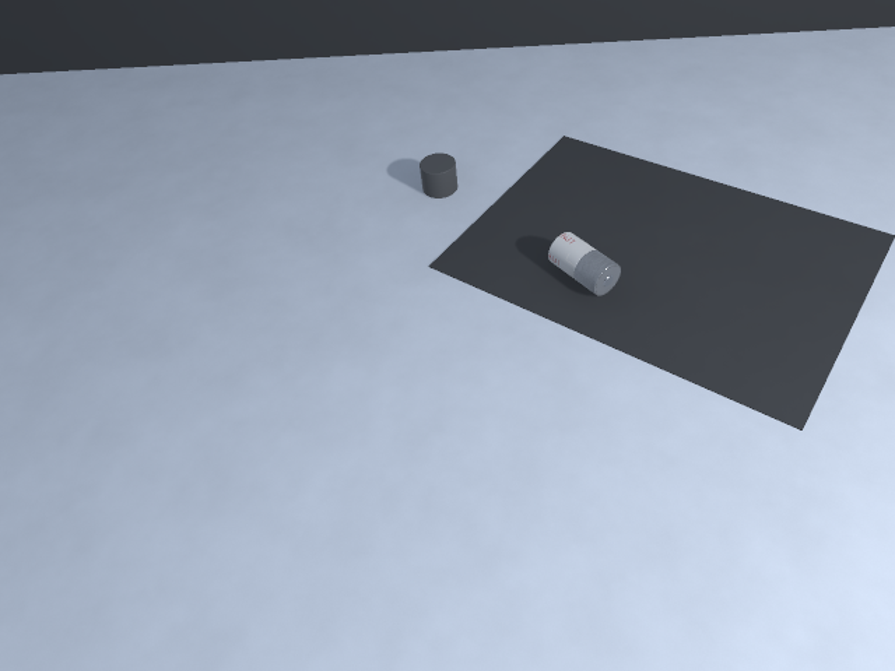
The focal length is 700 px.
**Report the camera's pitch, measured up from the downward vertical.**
Approx. 43°.

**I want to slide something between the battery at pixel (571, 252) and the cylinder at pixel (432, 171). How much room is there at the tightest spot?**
Approx. 156 mm.

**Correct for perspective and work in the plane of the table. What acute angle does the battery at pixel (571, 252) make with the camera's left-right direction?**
Approx. 53°.

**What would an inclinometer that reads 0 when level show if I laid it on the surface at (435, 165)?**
Approx. 1°.

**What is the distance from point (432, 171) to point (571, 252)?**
Approx. 190 mm.

